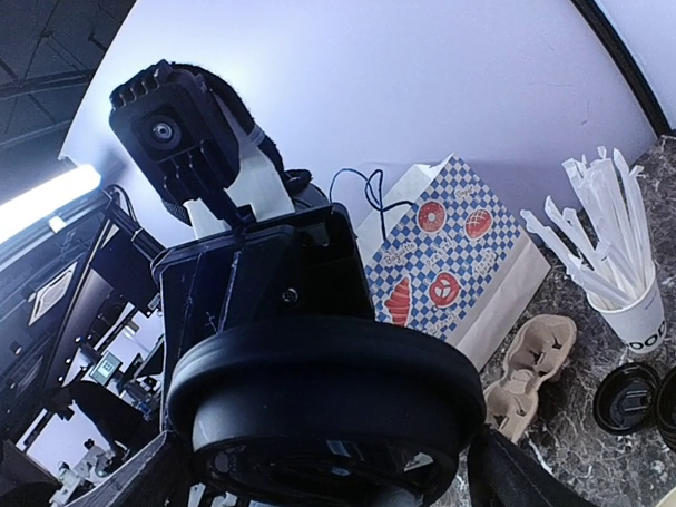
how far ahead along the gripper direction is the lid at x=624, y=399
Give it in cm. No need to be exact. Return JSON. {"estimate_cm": 17}
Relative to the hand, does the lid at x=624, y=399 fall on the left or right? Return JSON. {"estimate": "right"}
